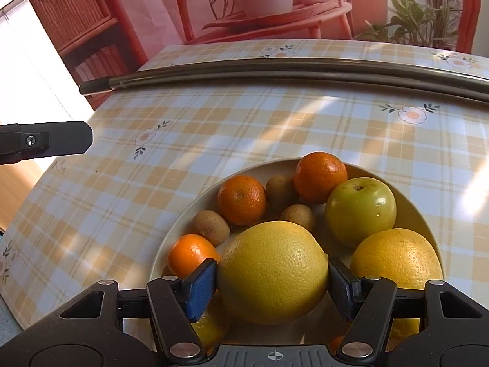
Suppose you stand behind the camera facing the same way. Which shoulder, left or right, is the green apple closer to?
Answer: right
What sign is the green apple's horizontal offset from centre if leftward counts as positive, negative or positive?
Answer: negative
